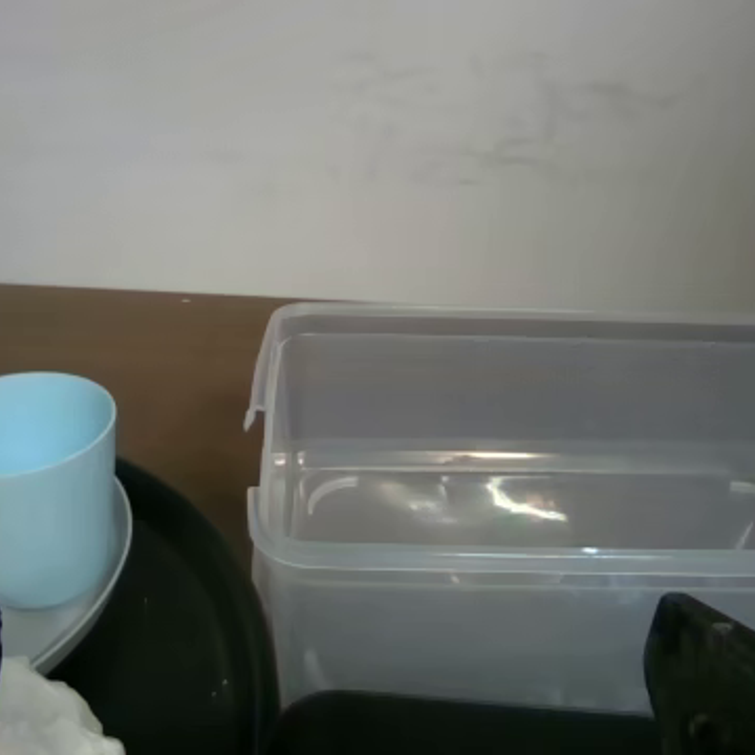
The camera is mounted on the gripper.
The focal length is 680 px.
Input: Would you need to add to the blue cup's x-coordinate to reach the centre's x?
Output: yes
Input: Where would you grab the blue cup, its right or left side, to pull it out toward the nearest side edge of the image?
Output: left
